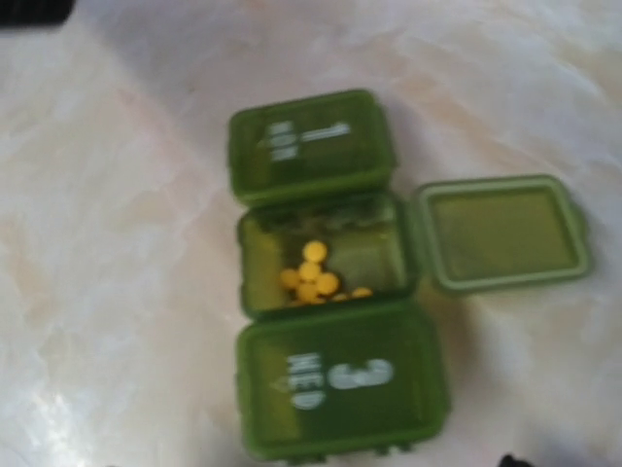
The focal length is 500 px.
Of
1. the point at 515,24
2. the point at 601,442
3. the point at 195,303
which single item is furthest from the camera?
the point at 515,24

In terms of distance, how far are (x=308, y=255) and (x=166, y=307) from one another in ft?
0.14

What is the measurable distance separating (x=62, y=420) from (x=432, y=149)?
0.13 meters

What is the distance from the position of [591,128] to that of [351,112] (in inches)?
3.05

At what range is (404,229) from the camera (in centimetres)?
11.1

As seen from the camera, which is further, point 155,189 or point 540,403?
point 155,189

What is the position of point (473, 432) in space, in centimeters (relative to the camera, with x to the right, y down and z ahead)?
(3.9, 4.7, 10.8)

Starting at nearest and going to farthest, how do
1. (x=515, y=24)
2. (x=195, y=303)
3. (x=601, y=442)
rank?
(x=601, y=442) < (x=195, y=303) < (x=515, y=24)

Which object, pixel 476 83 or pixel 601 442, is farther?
pixel 476 83

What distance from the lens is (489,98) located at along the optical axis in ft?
0.49

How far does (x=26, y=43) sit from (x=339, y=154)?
0.582 feet

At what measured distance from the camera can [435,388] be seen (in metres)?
0.09

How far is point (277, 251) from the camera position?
0.426 ft

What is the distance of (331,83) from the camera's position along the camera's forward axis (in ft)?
0.53

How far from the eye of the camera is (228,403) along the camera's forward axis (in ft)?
0.40

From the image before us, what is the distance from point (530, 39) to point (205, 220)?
0.412ft

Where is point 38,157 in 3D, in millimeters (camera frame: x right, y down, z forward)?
(-99, -28, 170)

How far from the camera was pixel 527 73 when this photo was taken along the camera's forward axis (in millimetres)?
151

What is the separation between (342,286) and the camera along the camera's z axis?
0.417 ft

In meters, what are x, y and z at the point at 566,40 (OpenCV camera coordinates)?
(0.091, -0.067, 0.155)

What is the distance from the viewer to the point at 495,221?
0.376 ft

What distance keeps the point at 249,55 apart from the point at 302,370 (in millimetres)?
121

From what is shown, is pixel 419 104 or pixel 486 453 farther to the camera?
pixel 419 104
